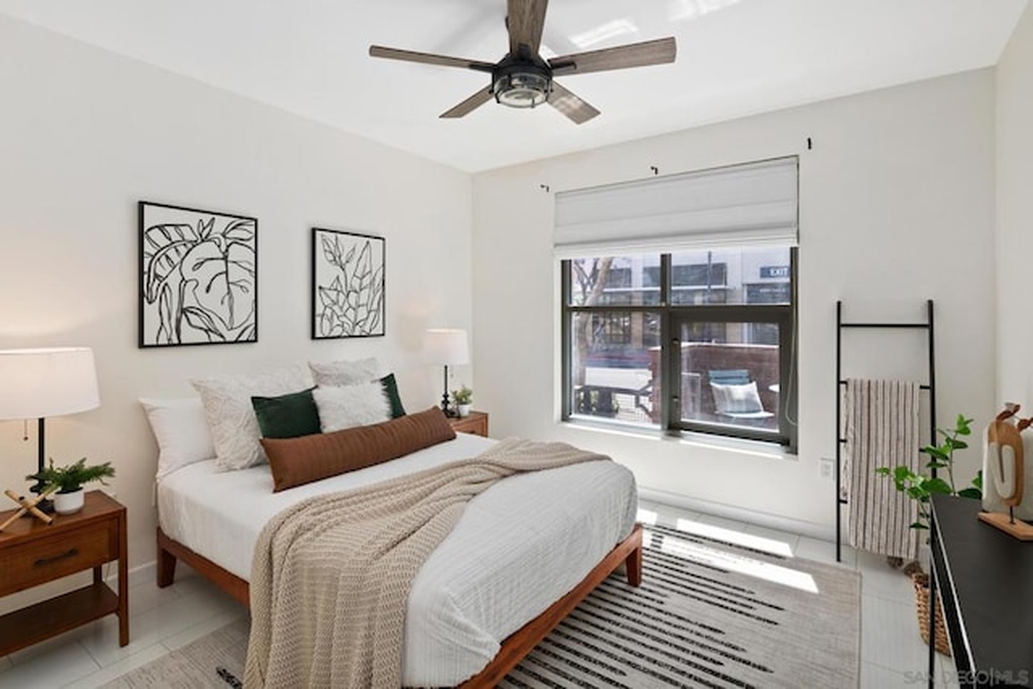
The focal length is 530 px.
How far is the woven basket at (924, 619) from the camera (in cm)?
222.7
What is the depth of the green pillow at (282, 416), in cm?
268.8
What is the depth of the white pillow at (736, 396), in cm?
363.7
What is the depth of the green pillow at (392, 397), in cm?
326.2
